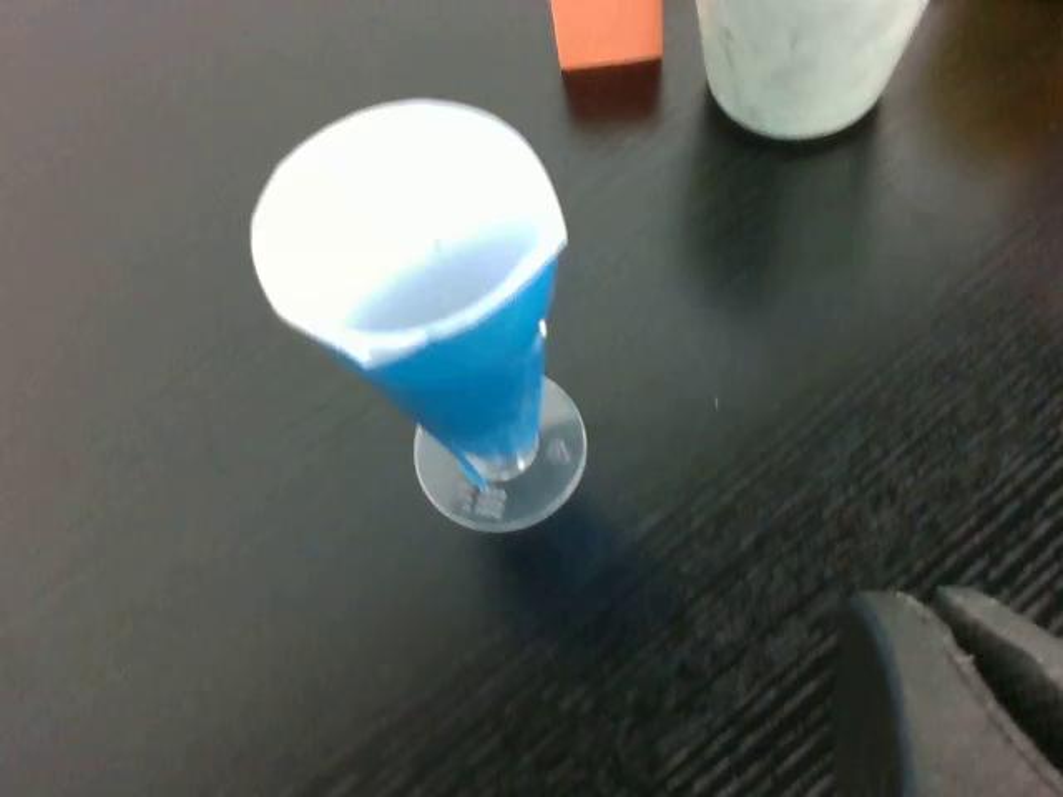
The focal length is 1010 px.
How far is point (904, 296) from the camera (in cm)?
32.5
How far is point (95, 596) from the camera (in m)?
0.315
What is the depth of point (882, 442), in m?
0.304
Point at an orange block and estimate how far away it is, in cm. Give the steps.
Position in the image: (600, 34)
Opposite edges: (555, 35), (661, 35)
Apparent size = 661 − 555 = 106 px
Real size ≈ 3.8 cm
Depth = focal length × real size / apparent size = 1010 × 3.8 / 106 = 36.2 cm
